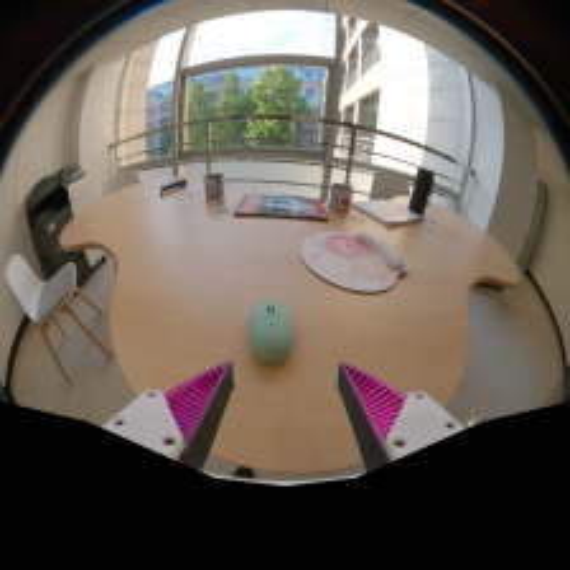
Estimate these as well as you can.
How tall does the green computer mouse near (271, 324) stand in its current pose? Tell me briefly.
Its top is 3.0 cm up.
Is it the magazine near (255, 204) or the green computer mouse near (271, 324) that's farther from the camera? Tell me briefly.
I think the magazine.
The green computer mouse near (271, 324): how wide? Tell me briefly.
My estimate is 5.1 cm.
